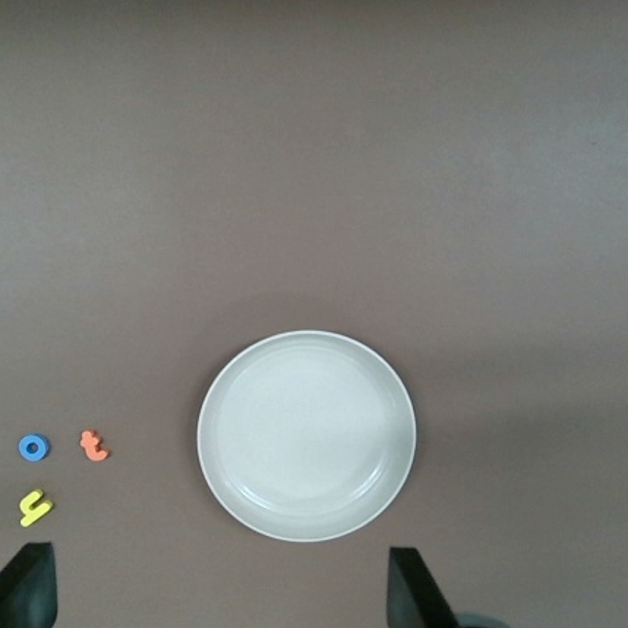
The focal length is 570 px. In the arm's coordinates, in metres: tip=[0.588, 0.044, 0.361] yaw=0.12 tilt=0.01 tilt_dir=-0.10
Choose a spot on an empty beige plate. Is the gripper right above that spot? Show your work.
Empty beige plate: at (306, 435)
Spot straight below the gripper: (244, 373)
Offset right in the picture ≈ 0.057 m
Offset up in the picture ≈ -0.060 m
Picture right, in the arm's axes = (cos(yaw), sin(yaw)) = (cos(0.12), sin(0.12)) = (0.993, 0.120)
Picture up, in the arm's axes = (-sin(yaw), cos(yaw)) = (-0.120, 0.993)
Move = offset right × picture right + offset up × picture up = 0.057 × (0.993, 0.120) + (-0.060) × (-0.120, 0.993) = (0.064, -0.053) m
Goal = tip + move = (0.588, 0.044) + (0.064, -0.053) = (0.652, -0.009) m
Distance to move = √(0.064² + (-0.053)²) = 0.083 m
Lined up (within 0.02 m)? 0.083 ≥ 0.02, so no
